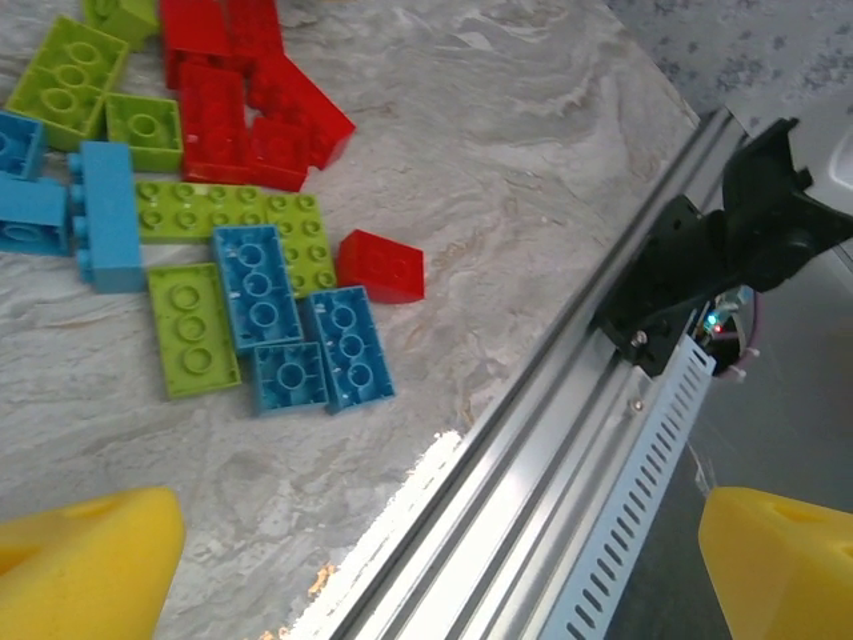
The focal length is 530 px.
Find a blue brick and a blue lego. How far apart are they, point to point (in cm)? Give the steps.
Blue brick: pixel (104, 223), depth ≈ 22.7 cm
Blue lego: pixel (256, 283), depth ≈ 26.6 cm
Offset in the image plane ≈ 6.0 cm
Depth offset = 26.6 - 22.7 = 3.9 cm
Straight-line distance = √(offset in the image plane² + depth offset²) = √(6.0² + 3.9²) = 7.2 cm
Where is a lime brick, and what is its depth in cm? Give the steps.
Pixel: (193, 334)
Edges: (181, 265), (205, 391)
Size in the image = √((205 - 181)² + (391 - 265)²) = 128 px
Actual size ≈ 6.4 cm
Distance from the camera = focal length · actual size / size in the image = 530 · 6.4 / 128 = 26.5 cm
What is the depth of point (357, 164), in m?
0.342
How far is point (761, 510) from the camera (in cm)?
7.8
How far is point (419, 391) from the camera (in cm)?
30.9
